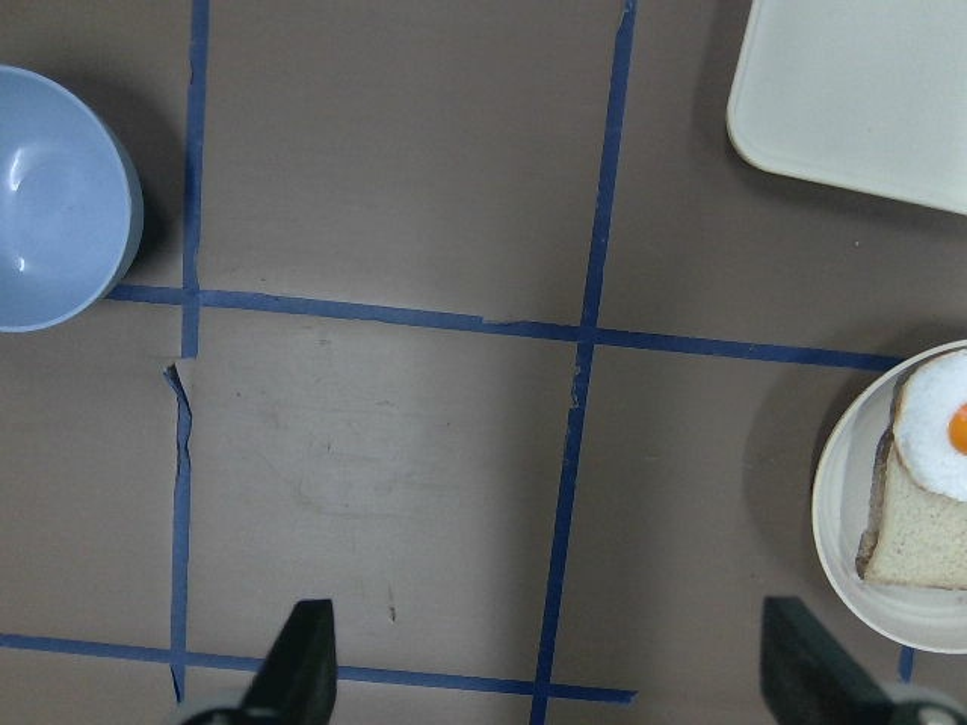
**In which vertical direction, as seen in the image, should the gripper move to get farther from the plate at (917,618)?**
Up

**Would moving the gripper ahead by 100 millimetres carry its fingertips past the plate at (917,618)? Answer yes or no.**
No

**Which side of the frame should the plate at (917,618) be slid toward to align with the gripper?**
Left

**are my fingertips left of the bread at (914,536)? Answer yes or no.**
Yes

